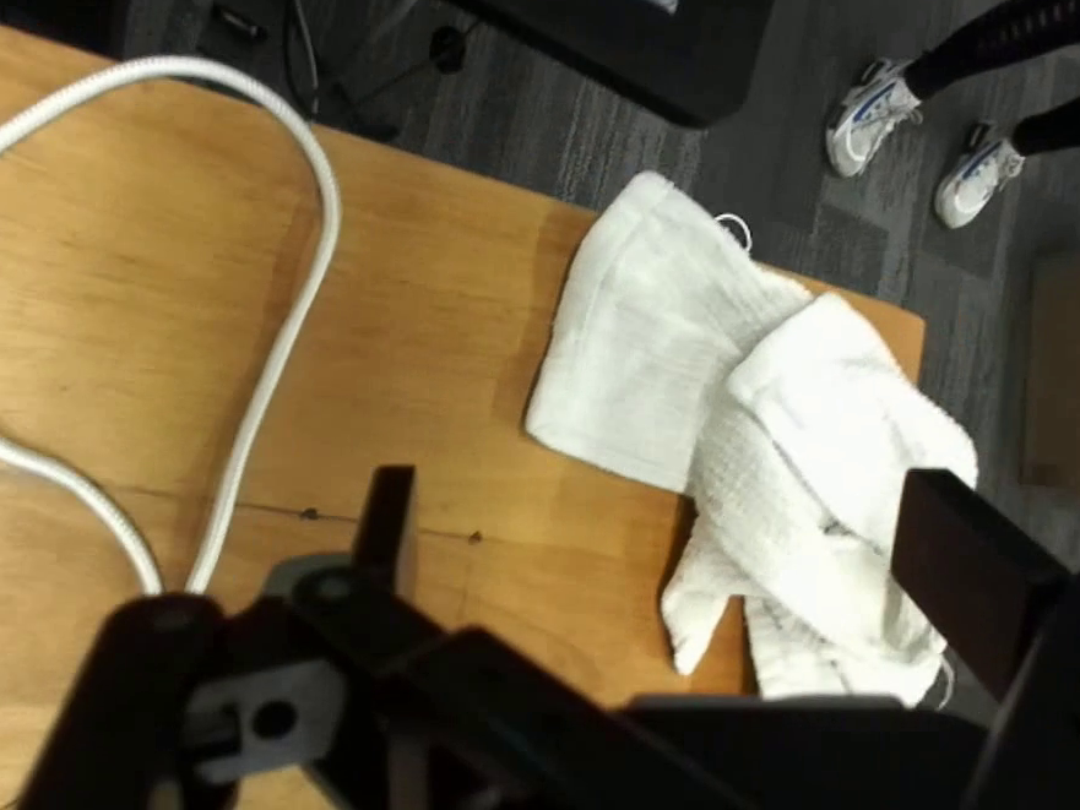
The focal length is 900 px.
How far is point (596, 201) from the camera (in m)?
1.469
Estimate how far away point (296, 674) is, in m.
0.111
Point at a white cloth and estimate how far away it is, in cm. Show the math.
Location: (725, 389)
Opposite edges: (662, 603), (857, 313)
Apparent size = √((857 − 662)² + (603 − 313)²) = 349 px
Real size ≈ 15.9 cm
Distance from the camera = focal length × real size / apparent size = 900 × 15.9 / 349 = 41.0 cm
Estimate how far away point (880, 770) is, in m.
0.086
